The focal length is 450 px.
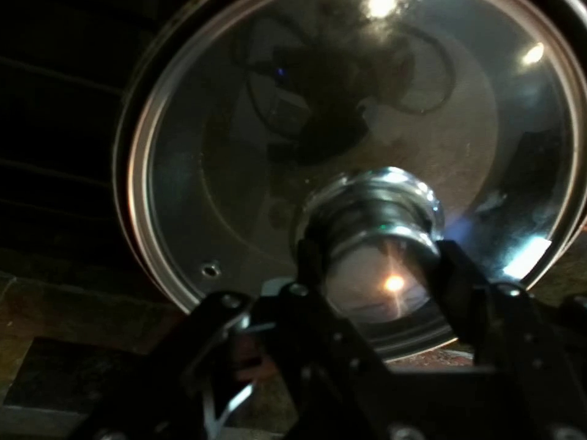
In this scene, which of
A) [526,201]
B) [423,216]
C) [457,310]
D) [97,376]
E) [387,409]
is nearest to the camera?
[387,409]

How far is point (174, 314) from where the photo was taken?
0.35m

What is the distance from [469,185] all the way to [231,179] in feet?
0.33

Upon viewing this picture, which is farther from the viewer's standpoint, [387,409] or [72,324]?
[72,324]

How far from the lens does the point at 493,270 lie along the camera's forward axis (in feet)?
0.68

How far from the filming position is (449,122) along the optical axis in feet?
0.56

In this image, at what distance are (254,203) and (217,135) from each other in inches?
1.30

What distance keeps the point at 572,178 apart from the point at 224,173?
0.457ft

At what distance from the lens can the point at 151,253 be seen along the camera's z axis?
187mm

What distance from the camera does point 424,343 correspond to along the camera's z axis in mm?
227

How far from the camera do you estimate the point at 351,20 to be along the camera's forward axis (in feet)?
0.49

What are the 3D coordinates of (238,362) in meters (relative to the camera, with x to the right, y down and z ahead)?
(-0.014, 0.037, 0.116)

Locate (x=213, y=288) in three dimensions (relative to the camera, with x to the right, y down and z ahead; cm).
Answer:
(-3.7, 3.2, 20.6)

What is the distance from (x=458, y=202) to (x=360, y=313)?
6.9 cm

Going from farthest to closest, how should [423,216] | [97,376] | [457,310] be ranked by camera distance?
[97,376], [423,216], [457,310]

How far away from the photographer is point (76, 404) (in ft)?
0.91

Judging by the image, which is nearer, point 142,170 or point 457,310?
point 457,310

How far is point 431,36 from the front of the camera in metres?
0.15

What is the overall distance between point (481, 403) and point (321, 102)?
0.11m

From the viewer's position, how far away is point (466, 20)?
0.15 m

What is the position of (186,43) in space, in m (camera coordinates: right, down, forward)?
(-0.034, -0.056, 0.143)

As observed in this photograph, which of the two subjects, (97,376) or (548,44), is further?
(97,376)

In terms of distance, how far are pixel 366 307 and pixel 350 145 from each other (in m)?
0.06
